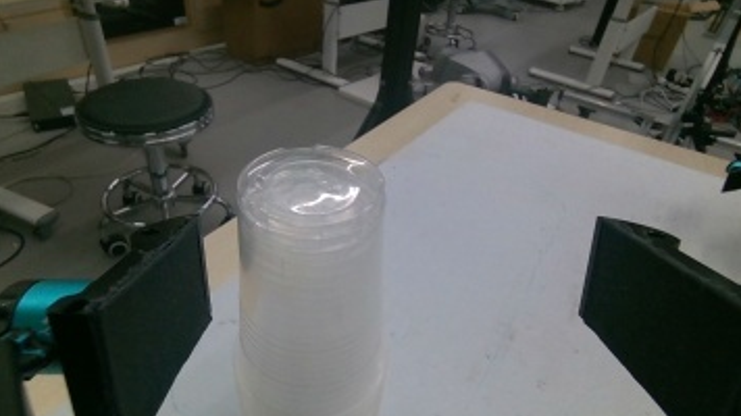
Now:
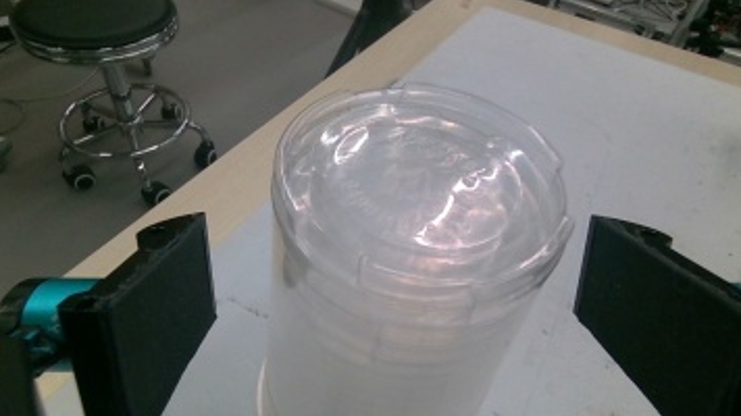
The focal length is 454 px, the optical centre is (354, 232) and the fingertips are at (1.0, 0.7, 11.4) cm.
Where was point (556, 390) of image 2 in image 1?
[492, 401]
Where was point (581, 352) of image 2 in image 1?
[518, 373]
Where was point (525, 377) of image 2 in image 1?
[466, 390]
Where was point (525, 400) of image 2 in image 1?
[464, 407]
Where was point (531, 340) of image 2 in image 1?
[476, 362]
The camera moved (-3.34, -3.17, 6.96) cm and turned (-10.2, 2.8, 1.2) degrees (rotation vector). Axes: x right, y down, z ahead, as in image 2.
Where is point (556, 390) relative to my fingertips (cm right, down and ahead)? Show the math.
Same point in image 1: (492, 401)
Lens distortion: small
Corrected for the turn = (492, 401) rotated by (10.2, -2.8, -1.2) degrees = (465, 310)
Shift in x = 465 - 556 = -91 px
Pixels from centre = 465 - 354 = 111 px
Depth = (focal length * move right - pixels from centre * move ahead) / shift = (454 * (-3.34) - 111 * 6.96) / (-91) = (-1516.36 - 772.56) / (-91) = -2288.92 / (-91) = 25.2 cm
Right of the camera = (x - centre x) * depth / focal length = (556 - 354) * 25.2 / 454 = 11.2 cm
Down from the camera = (y - centre y) * depth / focal length = (390 - 232) * 25.2 / 454 = 8.8 cm
From the fingertips = (right, down, depth) - fingertips = (11.2, 8.8, 25.2) - (1.0, 0.7, 11.4) = (10.2, 8.1, 13.8) cm
Between the fingers? no
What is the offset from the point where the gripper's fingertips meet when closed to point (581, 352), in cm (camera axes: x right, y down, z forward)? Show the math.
Same point in image 1: (518, 373)
Lens distortion: small
Corrected for the turn = (518, 373) rotated by (10.2, -2.8, -1.2) degrees = (490, 284)
Shift in x = 490 - 581 = -91 px
Pixels from centre = 490 - 354 = 136 px
Depth = (focal length * move right - pixels from centre * move ahead) / shift = (454 * (-3.34) - 136 * 6.96) / (-91) = (-1516.36 - 946.56) / (-91) = -2462.92 / (-91) = 27.1 cm
Right of the camera ~ 13.7 cm
Down from the camera ~ 7.2 cm
From the fingertips = (right, down, depth) - fingertips = (13.7, 7.2, 27.1) - (1.0, 0.7, 11.4) = (12.7, 6.5, 15.7) cm
Between the fingers? no
